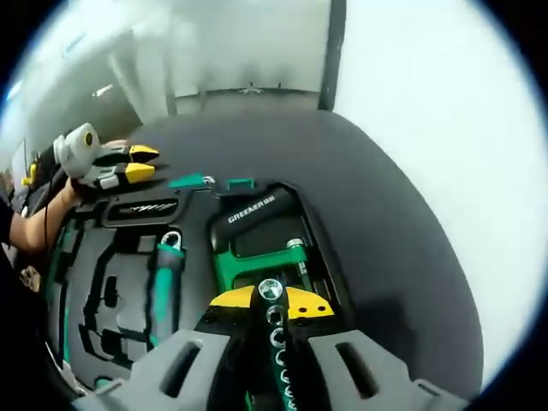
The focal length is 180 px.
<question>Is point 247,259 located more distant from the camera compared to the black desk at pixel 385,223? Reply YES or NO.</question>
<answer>NO</answer>
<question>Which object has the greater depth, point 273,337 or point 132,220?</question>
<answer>That's point 132,220.</answer>
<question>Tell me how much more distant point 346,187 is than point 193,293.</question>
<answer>Depth difference is 14.6 centimetres.</answer>
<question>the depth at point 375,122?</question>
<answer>39.0 centimetres from the camera.</answer>
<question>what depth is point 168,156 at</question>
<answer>30.7 centimetres from the camera.</answer>
